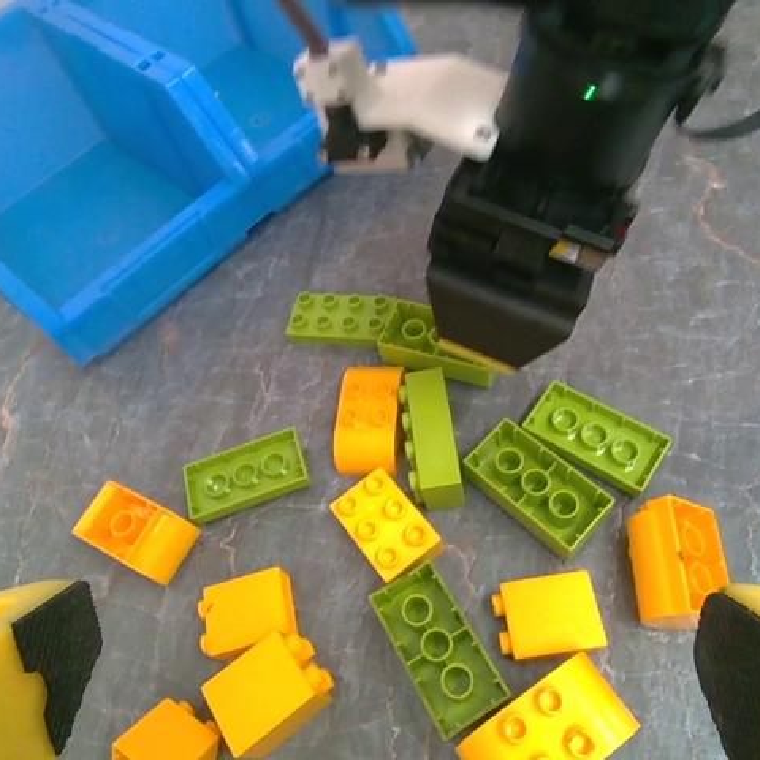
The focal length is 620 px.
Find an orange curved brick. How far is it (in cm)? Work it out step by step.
Position in the image: (368, 431)
Edge pixels: (337, 420), (398, 422)
Size in the image = √((398 - 337)² + (422 - 420)²) = 61 px
Actual size ≈ 3.3 cm
Depth = focal length × actual size / size in the image = 620 × 3.3 / 61 = 33.5 cm
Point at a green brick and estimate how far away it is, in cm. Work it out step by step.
Position in the image: (452, 672)
Edge pixels: (406, 668), (471, 629)
Size in the image = √((471 - 406)² + (668 - 629)²) = 76 px
Actual size ≈ 3.2 cm
Depth = focal length × actual size / size in the image = 620 × 3.2 / 76 = 26.1 cm
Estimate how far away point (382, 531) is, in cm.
28.9
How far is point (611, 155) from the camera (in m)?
0.20
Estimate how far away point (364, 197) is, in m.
0.44
